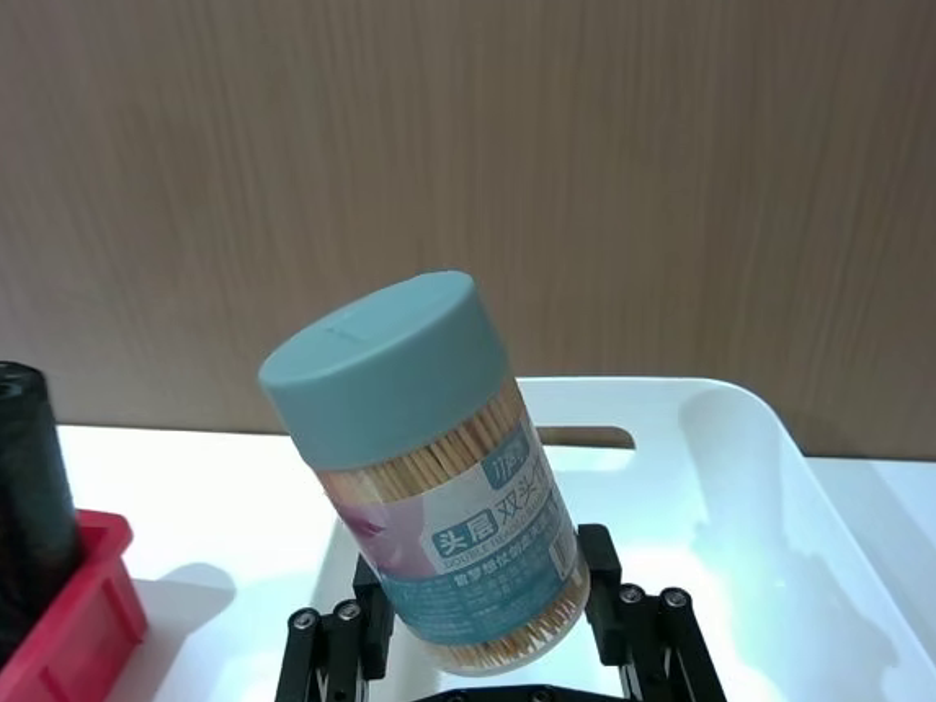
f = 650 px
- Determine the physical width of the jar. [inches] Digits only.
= 1.6
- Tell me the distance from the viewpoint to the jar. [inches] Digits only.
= 4.2
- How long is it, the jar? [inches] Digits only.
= 3.2
